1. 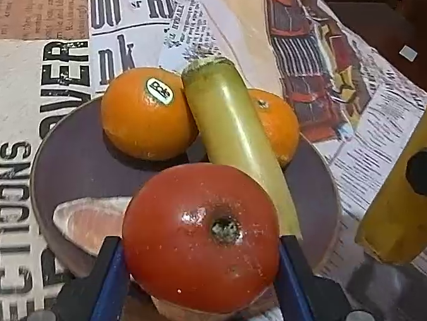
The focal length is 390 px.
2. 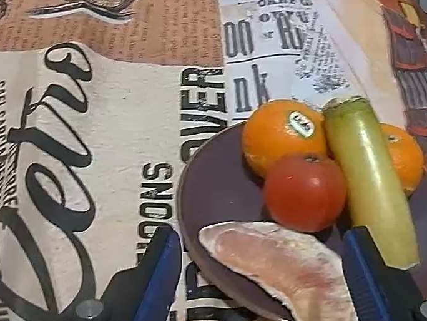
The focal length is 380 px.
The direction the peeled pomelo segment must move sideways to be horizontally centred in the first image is right.
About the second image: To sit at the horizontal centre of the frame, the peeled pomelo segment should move left.
